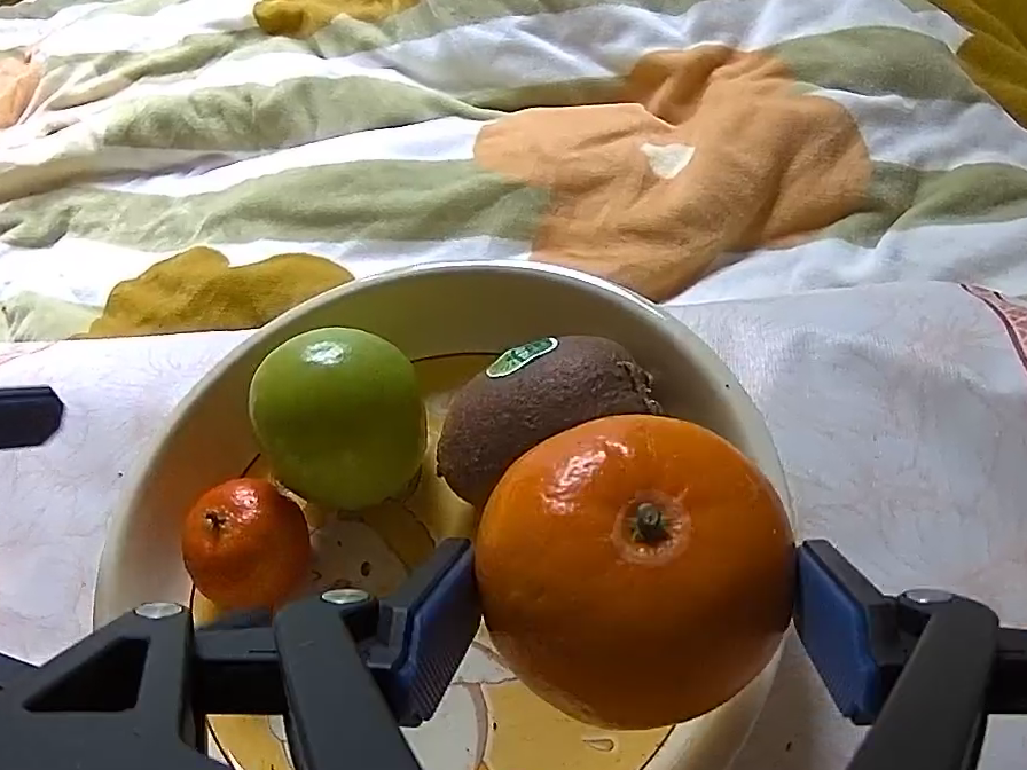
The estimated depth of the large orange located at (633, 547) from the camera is 122 mm.
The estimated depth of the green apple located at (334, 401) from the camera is 227 mm.
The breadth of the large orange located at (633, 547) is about 49 mm.
